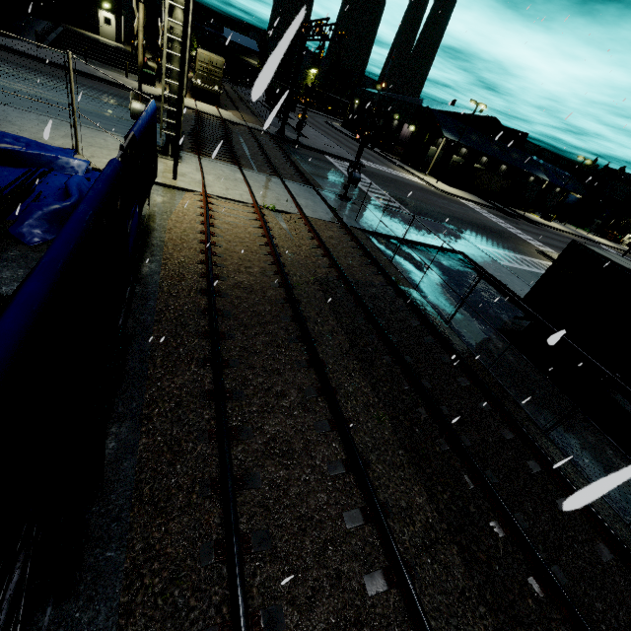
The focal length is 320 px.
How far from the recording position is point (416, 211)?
2523cm

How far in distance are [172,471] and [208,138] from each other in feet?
74.0

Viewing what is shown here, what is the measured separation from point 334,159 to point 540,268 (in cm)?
2159

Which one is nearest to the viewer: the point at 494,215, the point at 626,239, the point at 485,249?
the point at 485,249

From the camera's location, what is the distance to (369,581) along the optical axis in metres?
4.03

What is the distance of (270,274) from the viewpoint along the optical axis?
30.5 ft

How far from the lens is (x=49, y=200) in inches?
336

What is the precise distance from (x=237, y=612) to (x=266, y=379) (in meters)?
3.38

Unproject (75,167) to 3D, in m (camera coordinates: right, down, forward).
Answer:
(-7.89, -4.88, 10.38)

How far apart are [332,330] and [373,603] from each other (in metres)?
5.37

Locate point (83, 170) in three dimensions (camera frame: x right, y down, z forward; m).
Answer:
(-7.72, -4.83, 10.48)

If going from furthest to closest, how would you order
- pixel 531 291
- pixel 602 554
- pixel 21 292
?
pixel 531 291 → pixel 602 554 → pixel 21 292

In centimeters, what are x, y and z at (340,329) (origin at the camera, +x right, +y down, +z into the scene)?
(67, 38, 845)

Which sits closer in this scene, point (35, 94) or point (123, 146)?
point (123, 146)

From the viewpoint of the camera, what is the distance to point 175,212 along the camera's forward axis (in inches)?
426

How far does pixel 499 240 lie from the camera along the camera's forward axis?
2720cm

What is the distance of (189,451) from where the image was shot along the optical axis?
459cm

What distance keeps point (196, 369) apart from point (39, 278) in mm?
3838

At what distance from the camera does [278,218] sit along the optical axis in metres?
13.6

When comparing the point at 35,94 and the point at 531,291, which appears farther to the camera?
the point at 35,94

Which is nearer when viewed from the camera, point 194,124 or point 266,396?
point 266,396

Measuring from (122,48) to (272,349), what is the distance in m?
44.0

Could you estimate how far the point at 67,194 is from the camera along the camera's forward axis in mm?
9016
